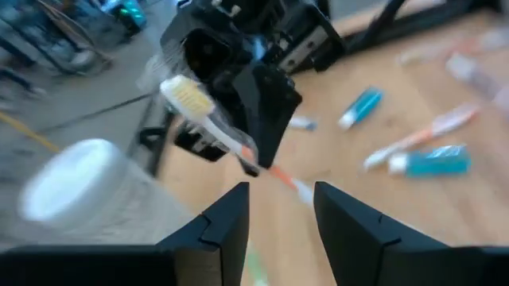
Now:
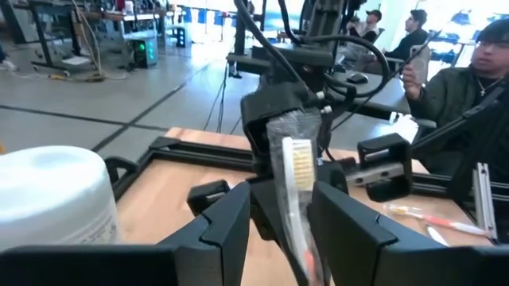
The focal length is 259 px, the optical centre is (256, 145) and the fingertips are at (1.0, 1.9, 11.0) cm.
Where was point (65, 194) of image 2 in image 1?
[85, 180]
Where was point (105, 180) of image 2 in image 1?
[114, 156]
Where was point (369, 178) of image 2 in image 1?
[299, 56]
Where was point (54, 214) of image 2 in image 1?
[81, 199]
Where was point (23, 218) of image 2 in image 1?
[61, 210]
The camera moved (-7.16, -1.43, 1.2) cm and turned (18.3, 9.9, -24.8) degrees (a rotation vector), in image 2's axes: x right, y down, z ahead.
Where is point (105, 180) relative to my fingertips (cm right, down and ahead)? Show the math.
In image 1: (114, 156)
Lens distortion: small
With the camera's turn undone = (114, 156) rotated by (-18.3, -9.9, 24.8) degrees = (36, 164)
Parallax in x = 36 - 105 = -69 px
Pixels from centre = 36 - 256 = -220 px
Depth = (focal length * move right - pixels from centre * move ahead) / parallax = (259 * (-7.16) - (-220) * 1.2) / (-69) = (-1854.44 - (-264)) / (-69) = -1590.44 / (-69) = 23.0 cm
Right of the camera: about -13.6 cm
Down from the camera: about 3.2 cm
Offset = (right, down, depth) - fingertips = (-13.6, 3.2, 23.0) - (1.0, 1.9, 11.0) = (-14.6, 1.3, 12.0) cm
Between the fingers? no
